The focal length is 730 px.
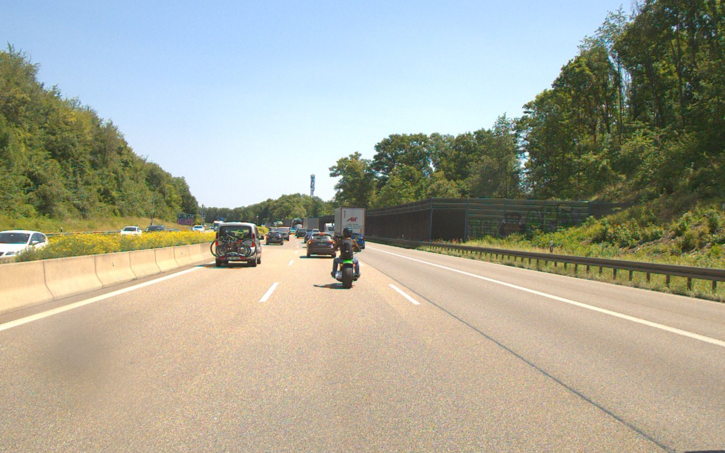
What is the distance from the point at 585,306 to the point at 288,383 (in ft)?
34.6

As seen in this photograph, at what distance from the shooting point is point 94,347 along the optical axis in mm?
9727

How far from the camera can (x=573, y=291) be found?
67.7 feet

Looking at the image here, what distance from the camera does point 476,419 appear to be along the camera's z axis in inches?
245

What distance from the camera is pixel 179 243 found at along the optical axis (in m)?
30.6

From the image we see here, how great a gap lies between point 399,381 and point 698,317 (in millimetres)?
9074

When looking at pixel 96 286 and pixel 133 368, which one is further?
pixel 96 286

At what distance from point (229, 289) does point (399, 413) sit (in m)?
13.7

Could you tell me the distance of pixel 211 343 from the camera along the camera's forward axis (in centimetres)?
1015

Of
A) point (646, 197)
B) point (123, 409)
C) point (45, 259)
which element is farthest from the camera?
point (646, 197)

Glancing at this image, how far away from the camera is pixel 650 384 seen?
310 inches

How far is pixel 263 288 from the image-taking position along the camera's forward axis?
1978cm

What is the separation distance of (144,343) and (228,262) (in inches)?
766

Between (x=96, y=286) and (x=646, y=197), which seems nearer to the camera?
(x=96, y=286)

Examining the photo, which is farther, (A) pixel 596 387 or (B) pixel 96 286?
(B) pixel 96 286

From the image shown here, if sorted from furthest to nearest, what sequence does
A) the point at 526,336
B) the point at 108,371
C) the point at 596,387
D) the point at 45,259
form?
the point at 45,259 → the point at 526,336 → the point at 108,371 → the point at 596,387

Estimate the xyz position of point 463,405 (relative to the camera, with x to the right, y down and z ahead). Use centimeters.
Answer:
(92, 155, 668)

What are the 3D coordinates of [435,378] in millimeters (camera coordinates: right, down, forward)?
(789, 1568, 7924)

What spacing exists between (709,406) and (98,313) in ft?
34.8

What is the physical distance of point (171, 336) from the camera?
1073cm

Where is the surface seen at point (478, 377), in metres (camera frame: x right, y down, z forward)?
(1.27, 1.58, 8.08)

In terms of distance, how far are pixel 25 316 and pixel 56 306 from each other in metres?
1.65

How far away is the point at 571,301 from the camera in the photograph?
58.0ft
